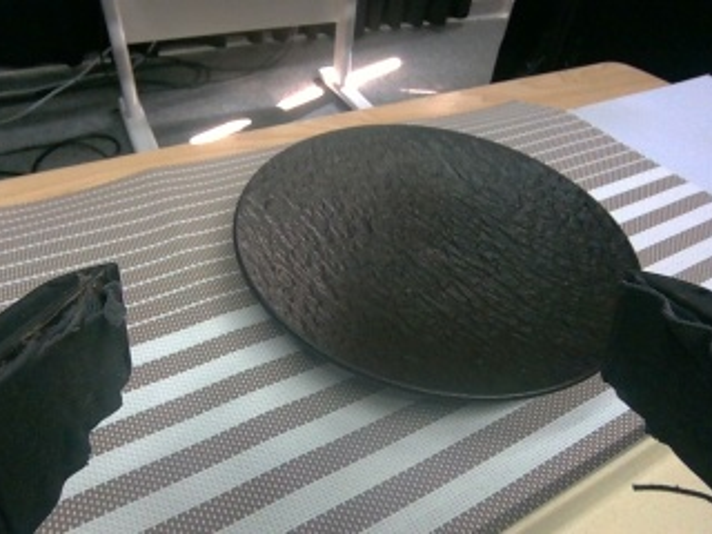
How far does the camera sit from the plate at (428, 250)? Tell me briefly.

Estimated at 10.5 inches.

Please tell me whether the point at (552, 65) or the tray at (630, 503) is farther from the camera. Tell me briefly.

Looks like the point at (552, 65).

Let me know the depth of the striped placemat at (185, 379). Tell me briefly.

Depth: 8.0 inches.

Taking depth into account, what's the distance between the plate at (428, 250) and the tray at (630, 503)? Tell me briefly.

About 5.6 inches.

When you look at this picture and think about how far things are from the camera, which would you say is nearer, the point at (250, 159) or the point at (397, 414)? Tell me briefly.

It's the point at (397, 414).

What's the camera depth reading for the point at (604, 165)? Tell me briefly.

Close to 14.6 inches.

